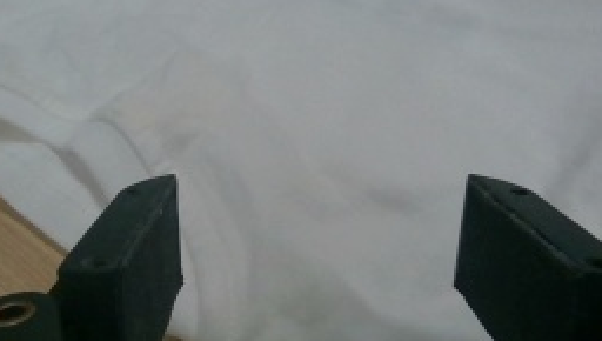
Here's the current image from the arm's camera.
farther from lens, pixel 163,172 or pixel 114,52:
Pixel 114,52
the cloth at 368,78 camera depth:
7.7 in
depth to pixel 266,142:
6.8 in
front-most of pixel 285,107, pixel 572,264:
Pixel 572,264
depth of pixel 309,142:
6.8 in
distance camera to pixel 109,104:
7.2 in
